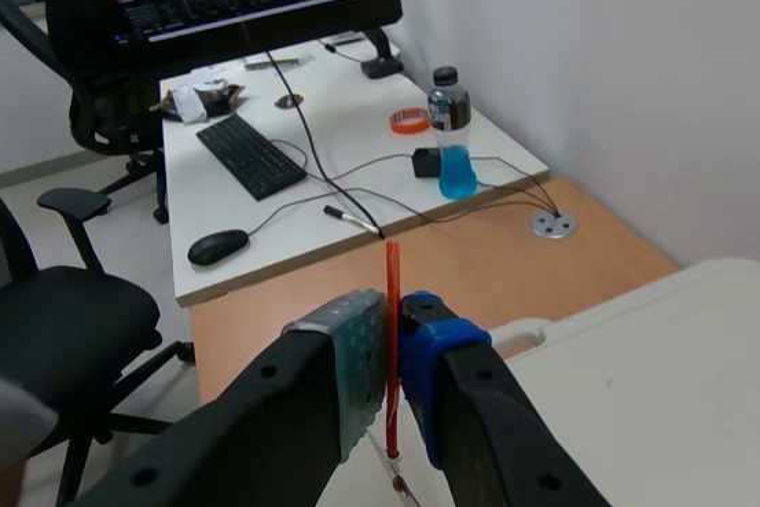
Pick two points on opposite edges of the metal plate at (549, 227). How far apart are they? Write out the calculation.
True span ≈ 7.5 cm
Opposite edges: (531, 225), (576, 225)
Span in the image = 576 - 531 = 45 px
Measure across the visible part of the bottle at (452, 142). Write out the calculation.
True span ≈ 22.6 cm
Opposite edges: (447, 67), (456, 199)
Span in the image = √((456 - 447)² + (199 - 67)²) = 132 px
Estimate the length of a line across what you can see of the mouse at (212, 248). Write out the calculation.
True span ≈ 10.4 cm
Opposite edges: (189, 260), (244, 232)
Span in the image = √((244 - 189)² + (260 - 232)²) = 62 px
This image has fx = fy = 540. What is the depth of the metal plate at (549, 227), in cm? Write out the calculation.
Distance = focal length × true span / span in the image = 540 × 7.5 / 45 = 90.0 cm
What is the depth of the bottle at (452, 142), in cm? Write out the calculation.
Distance = focal length × true span / span in the image = 540 × 22.6 / 132 = 92.5 cm
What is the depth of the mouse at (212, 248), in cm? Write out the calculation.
Distance = focal length × true span / span in the image = 540 × 10.4 / 62 = 90.6 cm
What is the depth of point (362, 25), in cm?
121.8
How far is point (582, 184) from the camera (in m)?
0.97
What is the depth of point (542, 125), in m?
1.01
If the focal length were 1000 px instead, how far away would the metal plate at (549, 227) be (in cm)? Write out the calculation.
Distance = focal length × true span / span in the image = 1000 × 7.5 / 45 = 166.7 cm
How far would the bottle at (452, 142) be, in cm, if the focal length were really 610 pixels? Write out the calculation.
Distance = focal length × true span / span in the image = 610 × 22.6 / 132 = 104.4 cm
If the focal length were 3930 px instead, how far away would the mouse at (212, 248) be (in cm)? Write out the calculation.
Distance = focal length × true span / span in the image = 3930 × 10.4 / 62 = 659.2 cm
